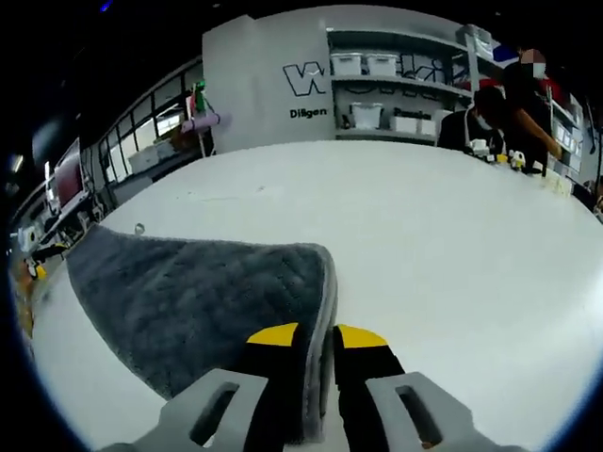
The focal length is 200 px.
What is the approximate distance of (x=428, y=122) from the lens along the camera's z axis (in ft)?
4.941

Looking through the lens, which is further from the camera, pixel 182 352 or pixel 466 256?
pixel 466 256

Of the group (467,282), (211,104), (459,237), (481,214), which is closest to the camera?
(467,282)

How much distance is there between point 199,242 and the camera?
0.188 m

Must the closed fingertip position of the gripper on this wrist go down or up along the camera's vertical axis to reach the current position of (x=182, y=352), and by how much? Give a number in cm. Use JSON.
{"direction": "down", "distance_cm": 2.1}

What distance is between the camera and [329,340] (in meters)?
0.105

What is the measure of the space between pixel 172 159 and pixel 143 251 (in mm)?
2373

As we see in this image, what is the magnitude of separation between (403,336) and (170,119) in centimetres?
462.8

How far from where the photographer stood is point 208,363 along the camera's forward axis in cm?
8.8

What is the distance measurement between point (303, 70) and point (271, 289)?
2.671 meters

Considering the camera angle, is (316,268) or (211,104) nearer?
(316,268)

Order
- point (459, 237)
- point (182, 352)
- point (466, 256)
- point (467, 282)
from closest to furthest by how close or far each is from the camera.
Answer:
point (182, 352) < point (467, 282) < point (466, 256) < point (459, 237)

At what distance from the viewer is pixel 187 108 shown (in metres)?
2.590

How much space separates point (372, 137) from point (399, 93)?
71.0 cm

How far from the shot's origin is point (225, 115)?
211.7 centimetres

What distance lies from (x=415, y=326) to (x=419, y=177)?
0.329 meters

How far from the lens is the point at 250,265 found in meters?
0.153

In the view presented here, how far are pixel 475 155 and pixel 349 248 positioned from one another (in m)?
0.844

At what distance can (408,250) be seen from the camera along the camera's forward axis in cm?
17.6

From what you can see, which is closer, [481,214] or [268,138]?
[481,214]

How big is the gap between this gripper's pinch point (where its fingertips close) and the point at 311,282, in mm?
27

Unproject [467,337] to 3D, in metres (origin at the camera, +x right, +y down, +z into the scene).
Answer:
(0.107, 0.071, 0.092)

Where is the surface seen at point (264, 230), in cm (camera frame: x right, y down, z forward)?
(-5.7, -0.6, 23.0)

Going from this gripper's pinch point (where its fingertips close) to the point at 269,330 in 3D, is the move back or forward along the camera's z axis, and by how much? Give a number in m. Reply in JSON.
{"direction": "back", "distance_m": 0.036}

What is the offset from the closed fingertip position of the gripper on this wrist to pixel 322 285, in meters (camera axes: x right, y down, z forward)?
(-0.005, -0.021, 0.004)

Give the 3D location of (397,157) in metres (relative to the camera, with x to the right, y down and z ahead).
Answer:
(0.234, -0.215, 0.489)

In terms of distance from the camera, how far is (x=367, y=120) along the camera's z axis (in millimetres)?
1724
